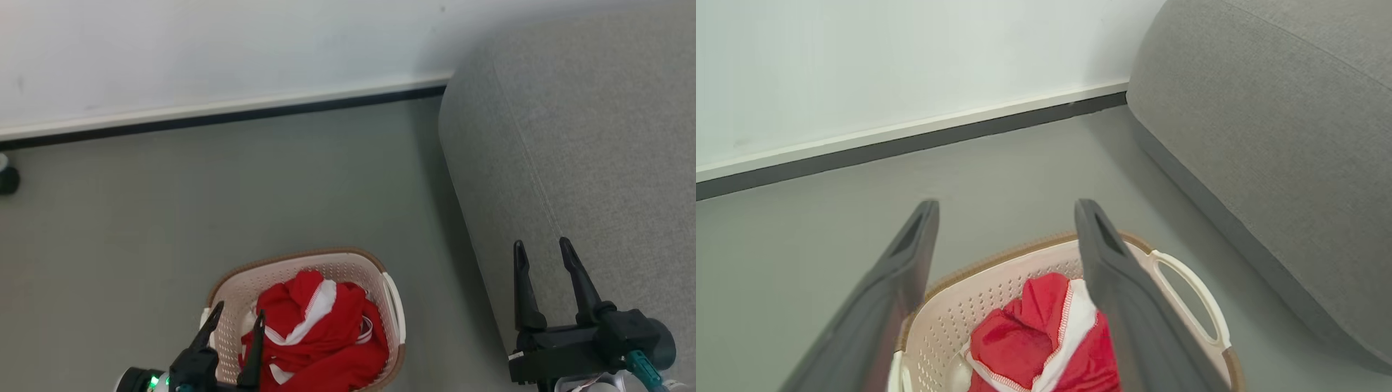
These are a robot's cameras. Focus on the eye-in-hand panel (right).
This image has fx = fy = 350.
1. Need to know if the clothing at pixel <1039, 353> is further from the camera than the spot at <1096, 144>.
No.
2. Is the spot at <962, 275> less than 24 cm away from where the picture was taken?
No.
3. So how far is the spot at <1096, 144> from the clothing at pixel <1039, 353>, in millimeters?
471 mm.
